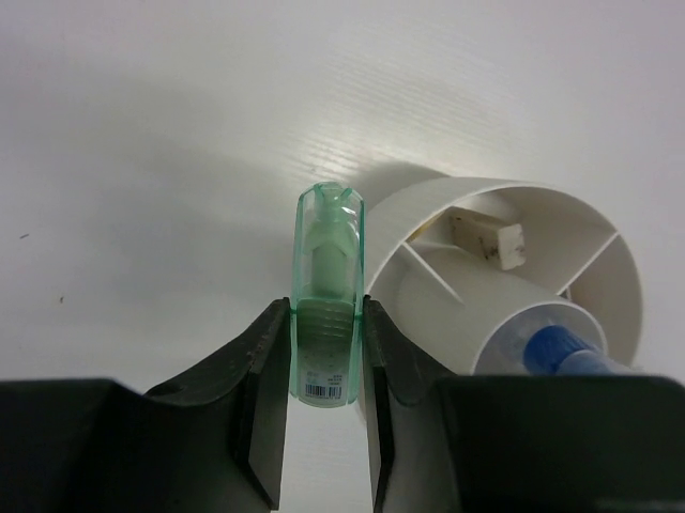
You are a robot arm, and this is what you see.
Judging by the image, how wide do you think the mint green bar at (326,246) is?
Around 24 mm

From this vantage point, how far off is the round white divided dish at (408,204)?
Around 195 mm

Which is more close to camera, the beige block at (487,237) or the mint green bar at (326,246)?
The mint green bar

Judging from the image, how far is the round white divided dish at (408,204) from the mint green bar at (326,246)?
Around 76 mm

